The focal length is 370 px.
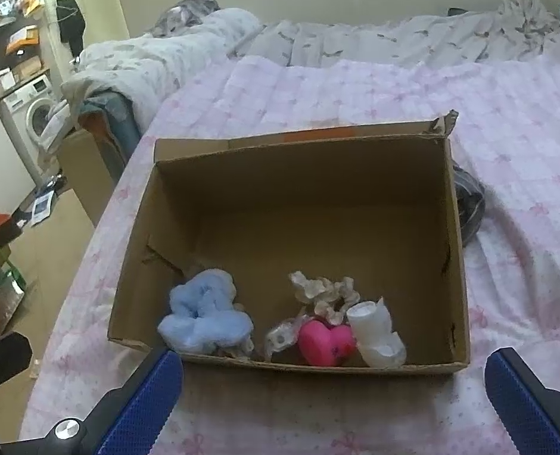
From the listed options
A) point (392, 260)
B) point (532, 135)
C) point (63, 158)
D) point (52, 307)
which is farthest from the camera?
point (52, 307)

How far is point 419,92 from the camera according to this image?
705 mm

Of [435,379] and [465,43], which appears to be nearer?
[435,379]

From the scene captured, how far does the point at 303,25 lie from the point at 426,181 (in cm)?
122.2

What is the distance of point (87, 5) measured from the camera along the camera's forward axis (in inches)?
107.26

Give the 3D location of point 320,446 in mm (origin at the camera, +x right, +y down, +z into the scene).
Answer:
(26, 167, 243)

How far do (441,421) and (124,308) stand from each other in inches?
10.86

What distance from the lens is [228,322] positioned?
0.299 metres

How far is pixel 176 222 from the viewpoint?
15.30 inches

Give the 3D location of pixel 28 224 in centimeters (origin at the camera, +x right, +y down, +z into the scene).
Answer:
(-170.5, -4.7, 204.1)

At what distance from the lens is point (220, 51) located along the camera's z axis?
1.016 metres

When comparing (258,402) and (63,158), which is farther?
(63,158)

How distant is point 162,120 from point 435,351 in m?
0.658

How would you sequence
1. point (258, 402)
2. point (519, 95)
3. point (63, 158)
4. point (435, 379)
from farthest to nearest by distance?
point (63, 158) > point (519, 95) > point (258, 402) > point (435, 379)

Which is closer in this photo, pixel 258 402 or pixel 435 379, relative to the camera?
pixel 435 379

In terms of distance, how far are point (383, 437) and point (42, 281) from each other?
5.703 ft

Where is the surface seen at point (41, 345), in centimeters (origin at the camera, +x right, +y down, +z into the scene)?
(-93.9, 42.6, 114.2)

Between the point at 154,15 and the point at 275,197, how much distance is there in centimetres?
171.5

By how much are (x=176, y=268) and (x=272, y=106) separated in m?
0.560

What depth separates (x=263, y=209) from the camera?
412 millimetres

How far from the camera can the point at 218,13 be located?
47.58 inches

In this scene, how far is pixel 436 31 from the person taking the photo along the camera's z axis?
1.153 m

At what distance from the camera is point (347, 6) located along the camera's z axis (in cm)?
147.4
